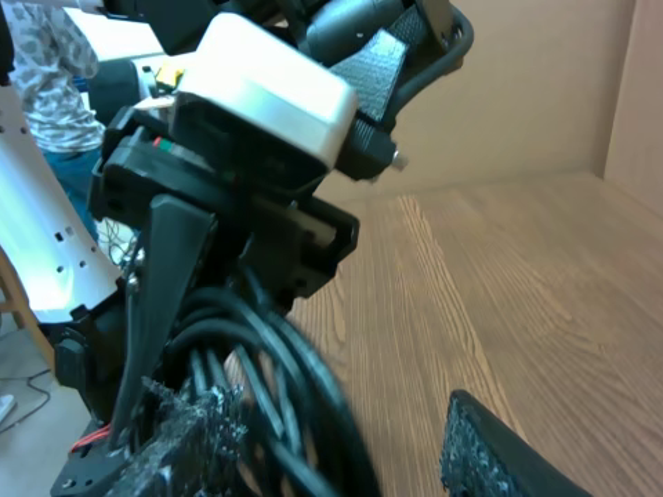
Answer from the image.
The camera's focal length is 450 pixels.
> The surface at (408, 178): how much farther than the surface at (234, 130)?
33.2 in, approximately.
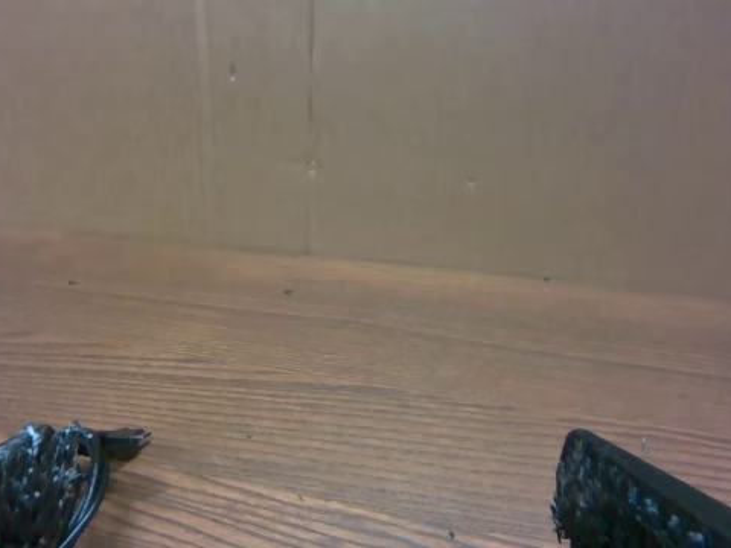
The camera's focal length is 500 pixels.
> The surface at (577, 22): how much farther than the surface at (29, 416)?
6.5 in, approximately.
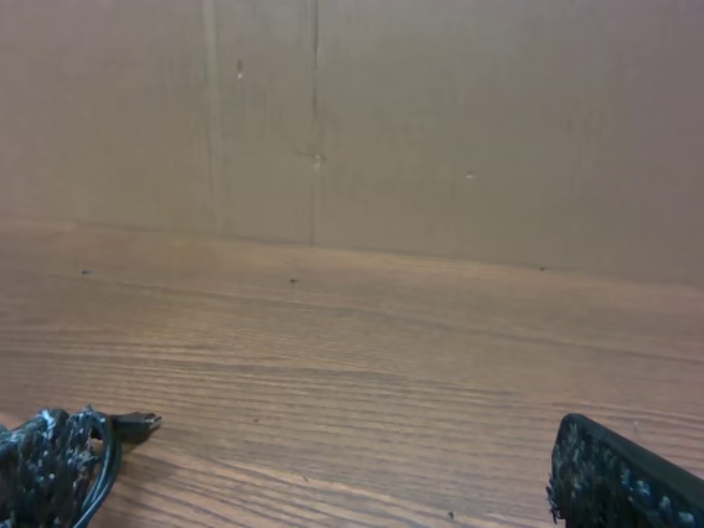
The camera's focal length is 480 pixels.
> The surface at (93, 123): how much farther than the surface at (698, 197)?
3.9 in, approximately.
